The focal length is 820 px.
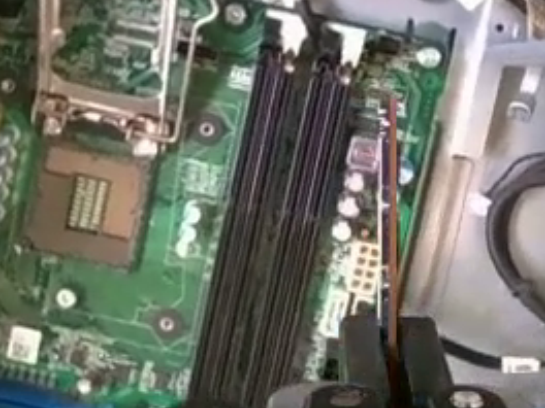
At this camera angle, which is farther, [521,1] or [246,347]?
[246,347]

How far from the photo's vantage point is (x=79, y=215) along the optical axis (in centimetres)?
30.7

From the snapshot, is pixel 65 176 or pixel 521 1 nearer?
pixel 521 1

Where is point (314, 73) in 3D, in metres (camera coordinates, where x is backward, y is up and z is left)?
(-0.286, 0.047, -0.015)

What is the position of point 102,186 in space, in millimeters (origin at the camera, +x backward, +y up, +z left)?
(-305, 7, 62)

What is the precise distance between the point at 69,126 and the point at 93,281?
5.8cm

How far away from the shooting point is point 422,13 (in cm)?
29.7

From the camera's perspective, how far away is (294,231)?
11.70 inches

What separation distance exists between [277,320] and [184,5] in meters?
0.119

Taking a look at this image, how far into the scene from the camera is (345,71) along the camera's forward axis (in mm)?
282

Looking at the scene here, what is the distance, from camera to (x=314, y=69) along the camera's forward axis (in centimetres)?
28.0

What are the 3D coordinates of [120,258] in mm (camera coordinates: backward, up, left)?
(-307, -19, 55)

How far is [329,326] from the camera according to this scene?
30.3 cm

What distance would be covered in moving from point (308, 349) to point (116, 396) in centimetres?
7.5

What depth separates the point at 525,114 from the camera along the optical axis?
26.5cm

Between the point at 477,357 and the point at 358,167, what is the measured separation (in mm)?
85

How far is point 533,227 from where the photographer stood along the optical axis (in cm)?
31.5

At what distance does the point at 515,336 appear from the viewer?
1.054 ft

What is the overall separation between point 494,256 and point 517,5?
0.311 feet

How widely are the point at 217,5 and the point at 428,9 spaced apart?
7.8cm

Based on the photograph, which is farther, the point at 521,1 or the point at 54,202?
the point at 54,202
